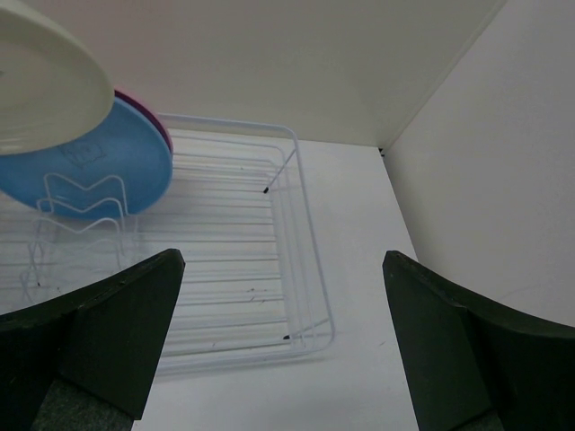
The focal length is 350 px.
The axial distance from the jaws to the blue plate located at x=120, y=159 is 23.0 centimetres.
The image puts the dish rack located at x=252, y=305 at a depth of 47.9 centimetres.
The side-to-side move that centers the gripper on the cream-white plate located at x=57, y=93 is 19.3 centimetres left.
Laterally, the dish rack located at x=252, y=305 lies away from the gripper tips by 5.3 centimetres left.
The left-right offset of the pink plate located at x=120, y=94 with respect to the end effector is 17.1 centimetres left.
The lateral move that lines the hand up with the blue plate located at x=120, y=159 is 20.1 centimetres left.
